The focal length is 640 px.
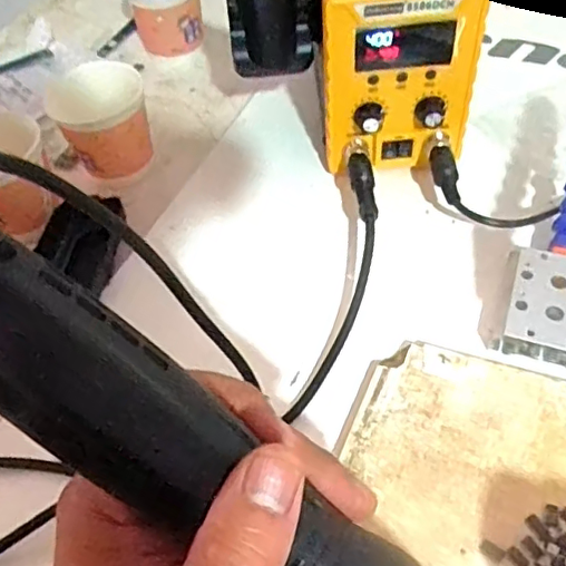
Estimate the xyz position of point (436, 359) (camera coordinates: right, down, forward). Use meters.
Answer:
(0.086, 0.043, 0.360)

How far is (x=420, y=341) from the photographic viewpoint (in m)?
0.37

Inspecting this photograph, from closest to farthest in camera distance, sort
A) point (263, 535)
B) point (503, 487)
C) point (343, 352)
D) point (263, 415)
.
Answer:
point (263, 535), point (263, 415), point (503, 487), point (343, 352)

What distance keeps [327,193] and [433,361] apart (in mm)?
158

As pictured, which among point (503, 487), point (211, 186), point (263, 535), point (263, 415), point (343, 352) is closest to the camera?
point (263, 535)

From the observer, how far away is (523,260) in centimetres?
38.4

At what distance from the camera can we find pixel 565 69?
1.712ft

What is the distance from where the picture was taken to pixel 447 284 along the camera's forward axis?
0.40m

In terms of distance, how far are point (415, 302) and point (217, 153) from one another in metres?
0.20

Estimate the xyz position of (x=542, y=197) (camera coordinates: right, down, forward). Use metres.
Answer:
(0.179, -0.059, 0.443)

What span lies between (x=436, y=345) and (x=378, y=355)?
0.03m

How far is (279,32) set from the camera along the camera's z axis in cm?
42.4

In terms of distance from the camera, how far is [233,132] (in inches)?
19.99

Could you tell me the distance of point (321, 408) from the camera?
357 mm

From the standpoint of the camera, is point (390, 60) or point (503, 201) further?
point (503, 201)

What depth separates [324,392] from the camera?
1.188ft

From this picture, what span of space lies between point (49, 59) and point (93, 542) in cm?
53.2

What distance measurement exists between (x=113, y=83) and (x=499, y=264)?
0.964 feet

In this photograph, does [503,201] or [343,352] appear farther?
[503,201]

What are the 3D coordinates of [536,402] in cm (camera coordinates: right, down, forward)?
(13.5, 6.4, 34.0)

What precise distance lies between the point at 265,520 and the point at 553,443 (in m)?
0.22

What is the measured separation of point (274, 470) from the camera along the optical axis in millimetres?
164
